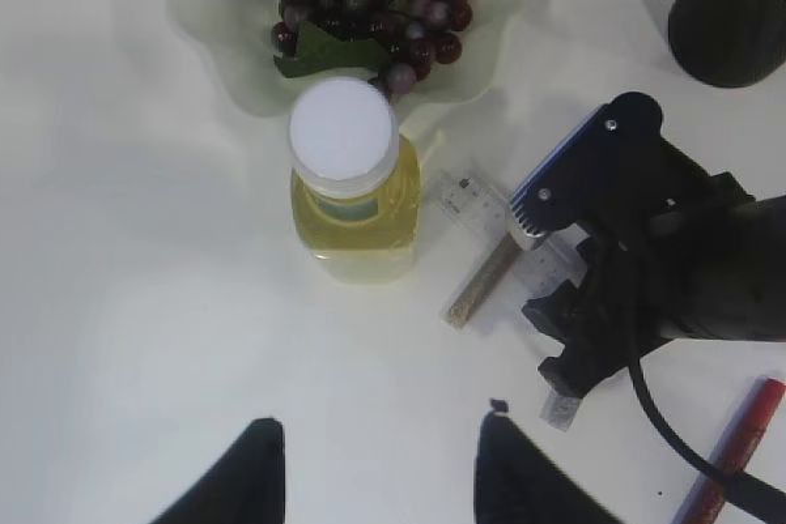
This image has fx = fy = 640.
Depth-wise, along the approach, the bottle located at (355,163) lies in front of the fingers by 0.13 m.
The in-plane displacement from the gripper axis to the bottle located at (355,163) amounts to 0.01 m to the left and 0.03 m up.
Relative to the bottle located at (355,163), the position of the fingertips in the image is lower.
